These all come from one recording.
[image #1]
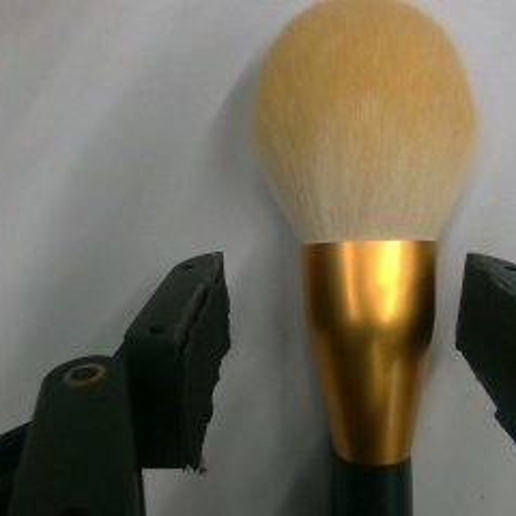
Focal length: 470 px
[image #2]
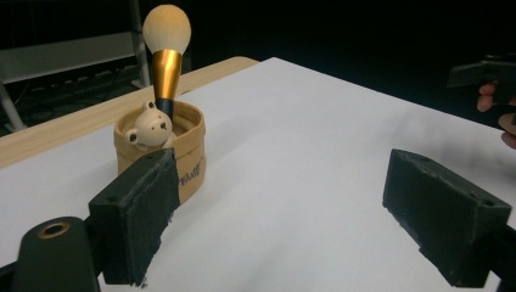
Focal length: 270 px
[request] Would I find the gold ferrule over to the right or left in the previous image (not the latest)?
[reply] right
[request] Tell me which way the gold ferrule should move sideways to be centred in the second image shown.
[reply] right
